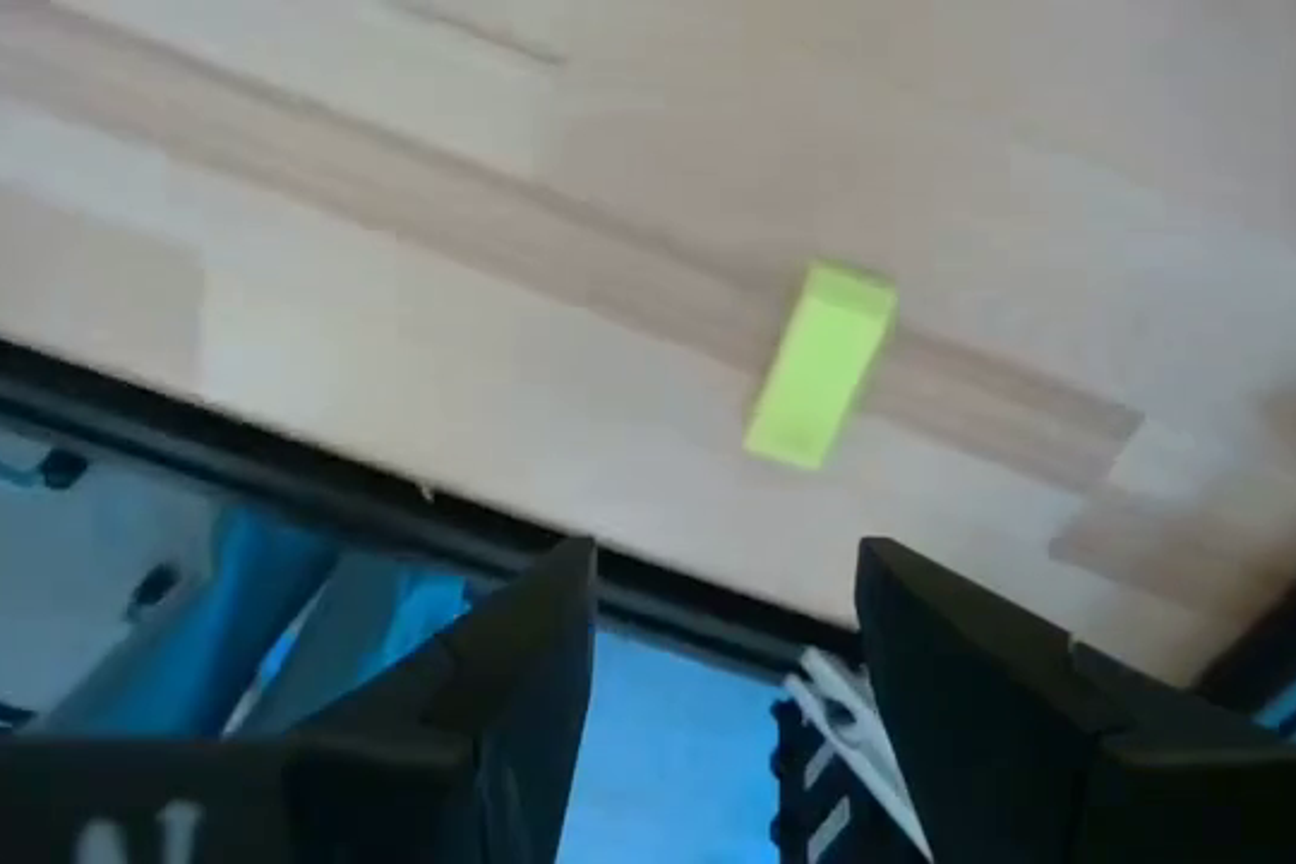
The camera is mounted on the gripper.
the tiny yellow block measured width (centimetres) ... 2
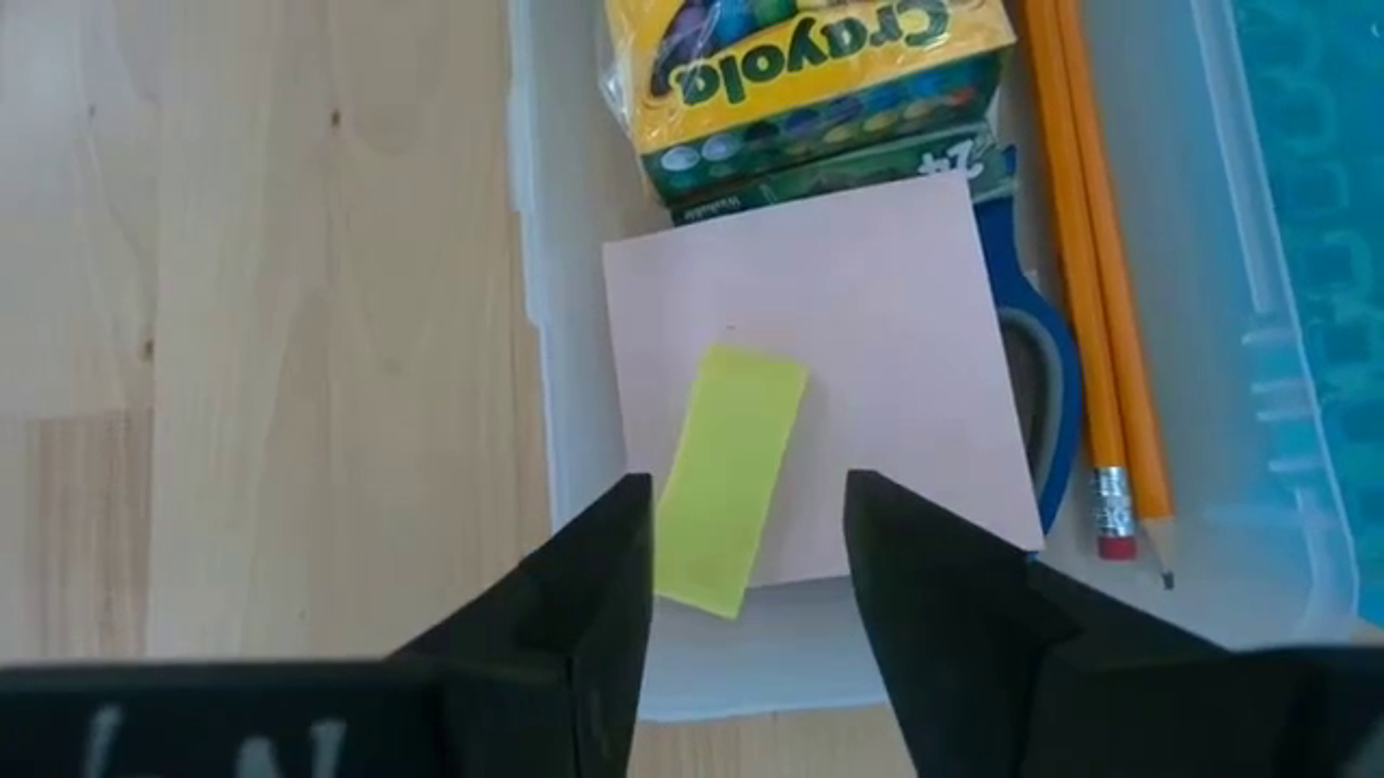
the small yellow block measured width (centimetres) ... 2
